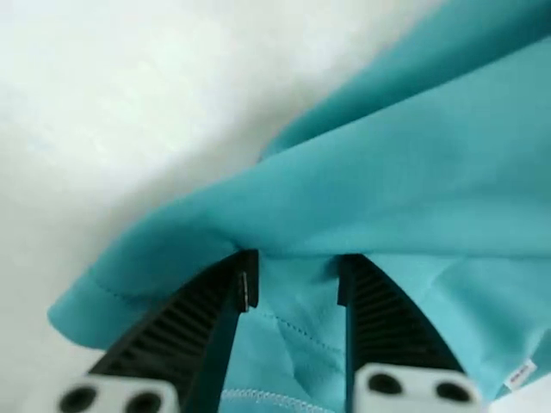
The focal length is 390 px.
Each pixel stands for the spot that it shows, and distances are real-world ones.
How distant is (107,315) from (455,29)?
13.9 cm

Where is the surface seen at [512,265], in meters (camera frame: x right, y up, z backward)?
(0.084, -0.021, -0.138)

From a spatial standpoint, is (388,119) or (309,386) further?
(309,386)

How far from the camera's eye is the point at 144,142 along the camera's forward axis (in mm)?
112

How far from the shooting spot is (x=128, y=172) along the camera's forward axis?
11.6cm

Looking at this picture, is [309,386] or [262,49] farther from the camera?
[309,386]

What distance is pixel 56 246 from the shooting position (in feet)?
0.41

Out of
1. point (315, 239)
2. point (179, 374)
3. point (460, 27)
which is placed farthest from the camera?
point (315, 239)

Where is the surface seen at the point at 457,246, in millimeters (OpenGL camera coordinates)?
(60, -13, -129)

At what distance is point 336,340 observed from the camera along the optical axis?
147mm

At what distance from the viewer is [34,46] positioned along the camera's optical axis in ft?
0.32

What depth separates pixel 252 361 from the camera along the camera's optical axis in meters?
0.15

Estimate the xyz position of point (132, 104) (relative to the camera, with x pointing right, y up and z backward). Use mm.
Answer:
(-39, 28, -107)

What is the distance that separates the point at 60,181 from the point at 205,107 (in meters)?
0.05

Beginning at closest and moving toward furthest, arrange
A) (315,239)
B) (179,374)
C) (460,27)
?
(179,374) → (460,27) → (315,239)

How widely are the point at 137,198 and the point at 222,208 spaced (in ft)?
0.09

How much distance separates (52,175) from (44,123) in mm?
15

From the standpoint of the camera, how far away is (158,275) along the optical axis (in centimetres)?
13.0

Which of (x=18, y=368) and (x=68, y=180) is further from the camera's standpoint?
(x=18, y=368)

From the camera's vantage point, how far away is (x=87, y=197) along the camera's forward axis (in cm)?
11.9

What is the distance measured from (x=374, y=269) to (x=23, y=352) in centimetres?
13.3

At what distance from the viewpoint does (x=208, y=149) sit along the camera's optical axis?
11.4cm

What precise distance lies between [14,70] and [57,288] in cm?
7.2
